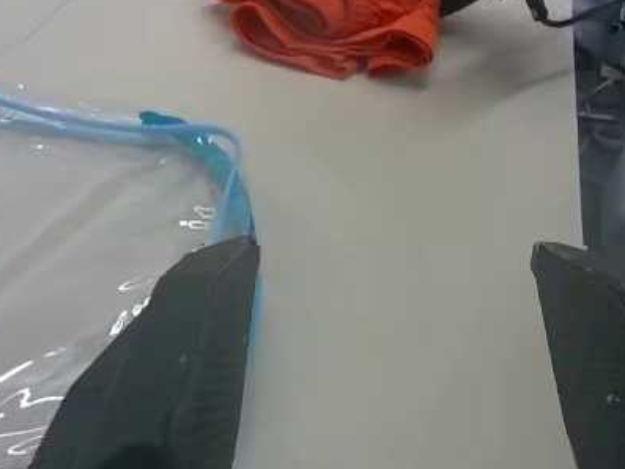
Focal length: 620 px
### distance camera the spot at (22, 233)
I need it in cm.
31

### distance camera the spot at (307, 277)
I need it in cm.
30

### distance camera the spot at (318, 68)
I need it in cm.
43

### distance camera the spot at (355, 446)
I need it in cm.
24

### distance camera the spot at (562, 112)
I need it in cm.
41

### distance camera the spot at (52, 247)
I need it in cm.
30

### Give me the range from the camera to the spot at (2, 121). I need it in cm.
37

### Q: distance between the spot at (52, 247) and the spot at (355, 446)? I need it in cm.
17

